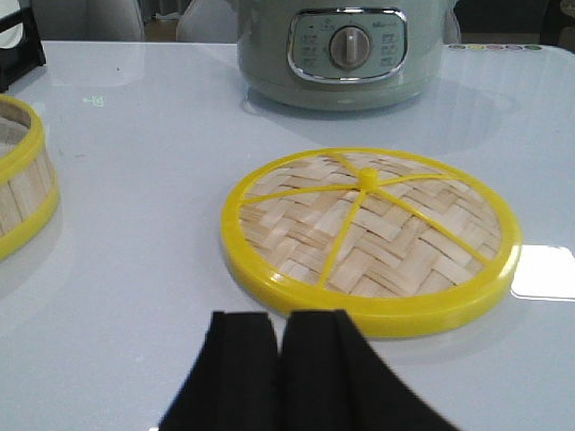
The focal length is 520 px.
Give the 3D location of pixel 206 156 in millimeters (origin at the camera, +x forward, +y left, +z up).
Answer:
(520, 81, 59)

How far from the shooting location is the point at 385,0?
517 millimetres

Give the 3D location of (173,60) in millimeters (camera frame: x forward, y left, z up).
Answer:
(774, 169, 230)

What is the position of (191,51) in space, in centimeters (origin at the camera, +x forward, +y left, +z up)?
(80.9, 14.9, 25.4)

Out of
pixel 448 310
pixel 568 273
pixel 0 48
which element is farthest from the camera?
pixel 0 48

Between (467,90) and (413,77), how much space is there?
0.437 feet

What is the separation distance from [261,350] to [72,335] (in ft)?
0.86

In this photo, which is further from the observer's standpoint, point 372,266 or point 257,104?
point 257,104

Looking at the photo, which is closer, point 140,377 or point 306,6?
point 140,377

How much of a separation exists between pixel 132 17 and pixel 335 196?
0.65 meters

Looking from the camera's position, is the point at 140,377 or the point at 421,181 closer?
the point at 140,377

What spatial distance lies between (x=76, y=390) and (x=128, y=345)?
1.52 inches

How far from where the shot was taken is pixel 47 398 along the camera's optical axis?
28.4 centimetres

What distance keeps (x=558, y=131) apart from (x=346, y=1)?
0.27 m

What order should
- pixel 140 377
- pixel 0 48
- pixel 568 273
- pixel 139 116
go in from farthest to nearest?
1. pixel 0 48
2. pixel 139 116
3. pixel 568 273
4. pixel 140 377

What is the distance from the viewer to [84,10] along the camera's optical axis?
0.94 metres

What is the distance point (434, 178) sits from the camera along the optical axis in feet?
1.39

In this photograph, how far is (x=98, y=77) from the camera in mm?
709

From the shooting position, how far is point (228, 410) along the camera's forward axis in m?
0.08

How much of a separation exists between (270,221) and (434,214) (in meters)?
0.12

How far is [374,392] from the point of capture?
8.2 cm

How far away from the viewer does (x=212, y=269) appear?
0.38 metres

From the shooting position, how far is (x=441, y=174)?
1.422 feet
